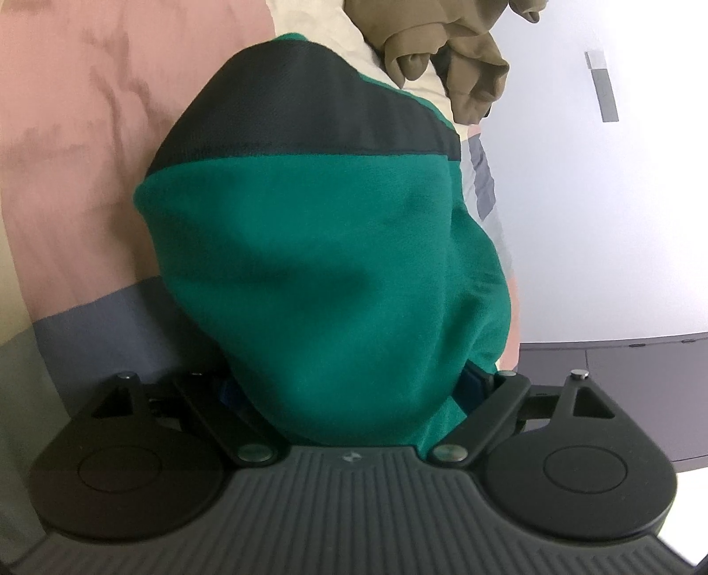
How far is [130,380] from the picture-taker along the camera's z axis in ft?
0.273

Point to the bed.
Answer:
(75, 146)

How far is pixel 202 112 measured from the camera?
0.072 m

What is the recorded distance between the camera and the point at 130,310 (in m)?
0.098

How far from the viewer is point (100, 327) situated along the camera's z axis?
0.088m

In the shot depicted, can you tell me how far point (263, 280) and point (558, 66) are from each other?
1669 mm

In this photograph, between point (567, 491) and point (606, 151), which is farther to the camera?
point (606, 151)

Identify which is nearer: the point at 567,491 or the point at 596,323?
the point at 567,491

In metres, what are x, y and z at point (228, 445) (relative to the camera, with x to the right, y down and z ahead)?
(-0.027, 0.036, 0.062)

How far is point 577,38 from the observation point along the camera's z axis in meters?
0.951

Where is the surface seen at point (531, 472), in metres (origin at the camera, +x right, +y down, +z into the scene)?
(0.034, 0.038, 0.050)

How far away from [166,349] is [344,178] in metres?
0.086

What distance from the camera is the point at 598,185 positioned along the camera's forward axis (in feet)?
4.005

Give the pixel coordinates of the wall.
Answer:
[619,221]

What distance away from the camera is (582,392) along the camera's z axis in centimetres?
7.8

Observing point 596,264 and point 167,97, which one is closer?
point 167,97

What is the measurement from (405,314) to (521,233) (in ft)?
5.491

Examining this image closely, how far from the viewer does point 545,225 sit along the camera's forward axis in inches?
56.94

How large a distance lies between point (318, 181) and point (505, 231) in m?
1.688
